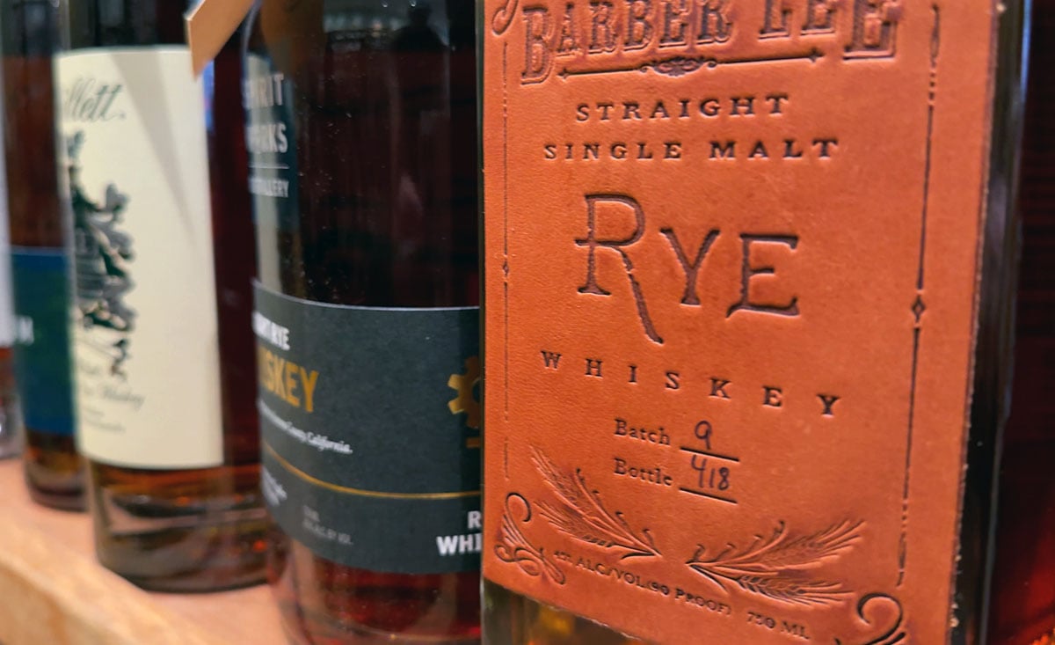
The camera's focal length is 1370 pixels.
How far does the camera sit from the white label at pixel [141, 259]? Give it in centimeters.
37.4cm
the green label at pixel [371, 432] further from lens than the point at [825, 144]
yes
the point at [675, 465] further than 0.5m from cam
no
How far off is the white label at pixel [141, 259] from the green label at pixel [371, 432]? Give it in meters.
0.104m
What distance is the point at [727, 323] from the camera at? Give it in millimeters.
247mm
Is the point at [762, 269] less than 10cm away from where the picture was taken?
no
